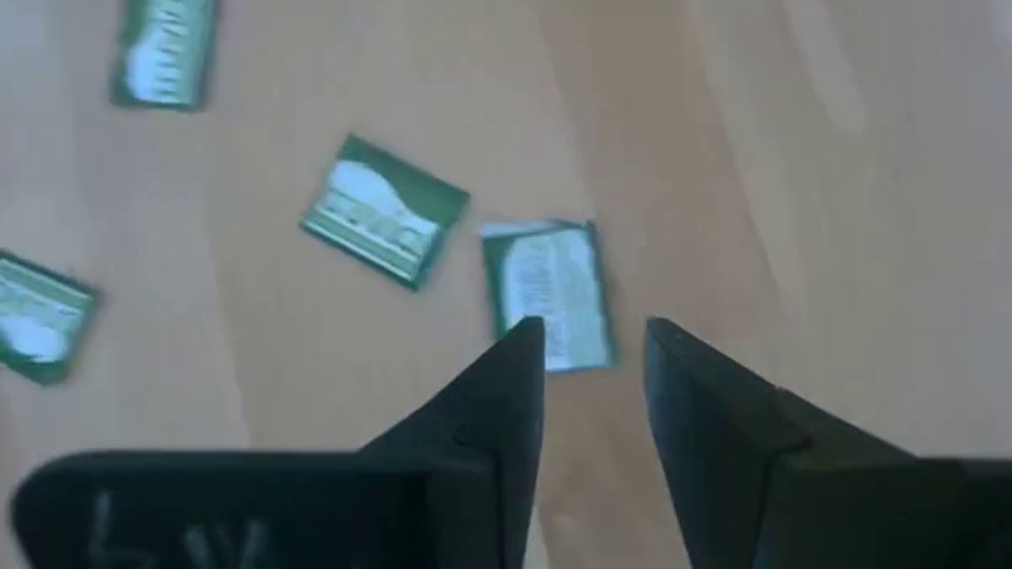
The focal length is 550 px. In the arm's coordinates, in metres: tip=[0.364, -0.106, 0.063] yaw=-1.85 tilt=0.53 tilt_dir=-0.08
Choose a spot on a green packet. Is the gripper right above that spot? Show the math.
Green packet: at (549, 288)
Spot straight below the gripper: (595, 355)
Error right in the picture ≈ -0.015 m
Error up in the picture ≈ 0.022 m
Picture right, in the arm's axes = (cos(yaw), sin(yaw)) = (cos(-1.85), sin(-1.85)) = (-0.276, -0.961)
Picture up, in the arm's axes = (-sin(yaw), cos(yaw)) = (0.961, -0.276)
Move = error right × picture right + error up × picture up = -0.015 × (-0.276, -0.961) + 0.022 × (0.961, -0.276) = (0.025, 0.008) m
New position = tip + move = (0.364, -0.106) + (0.025, 0.008) = (0.389, -0.098) m
Length of the move = √(0.025² + 0.008²) = 0.026 m
Lined up (within 0.02 m)? 0.026 ≥ 0.02, so no
